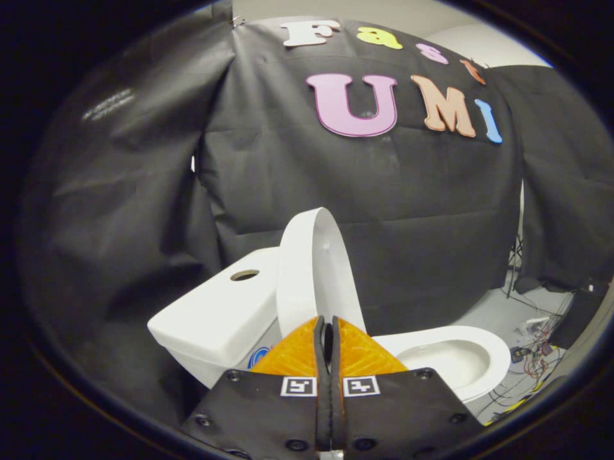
<question>Distance from camera: which is greater, the floor @ (x=494, y=313) or the surface at (x=251, y=201)?</question>
<answer>I think the floor @ (x=494, y=313).</answer>
<question>What depth would a depth sensor at the camera report for the surface at (x=310, y=177) (cm)?</question>
<answer>Around 58.4 cm.</answer>
<question>how far away is the surface at (x=240, y=287) from the camera in this shot
(in cm)</question>
<answer>The surface at (x=240, y=287) sits about 24.0 cm away.</answer>
<question>Now find how far the surface at (x=346, y=334) is from the floor @ (x=494, y=313). (in cm)</question>
<answer>I get 122.8 cm.</answer>
<question>Please determine how far apart the surface at (x=240, y=287) and the surface at (x=310, y=177) are. (in cm)</question>
<answer>Roughly 43.7 cm.</answer>
